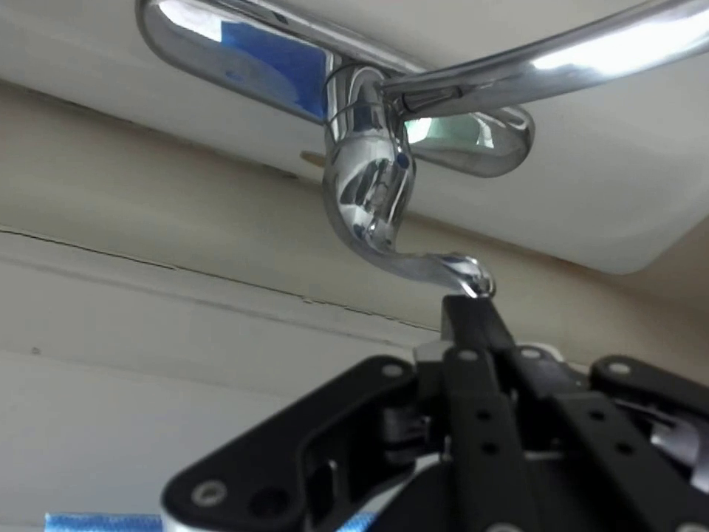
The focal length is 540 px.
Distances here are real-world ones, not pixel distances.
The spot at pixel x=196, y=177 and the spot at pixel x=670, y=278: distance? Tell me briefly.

approx 43.4 cm

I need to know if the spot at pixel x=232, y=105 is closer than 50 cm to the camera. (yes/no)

yes

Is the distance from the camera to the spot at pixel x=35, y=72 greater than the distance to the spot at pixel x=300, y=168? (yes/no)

no

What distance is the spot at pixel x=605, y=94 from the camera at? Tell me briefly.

Approximately 36.8 cm.

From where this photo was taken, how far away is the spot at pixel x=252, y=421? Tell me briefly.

Roughly 30.7 cm from the viewpoint.

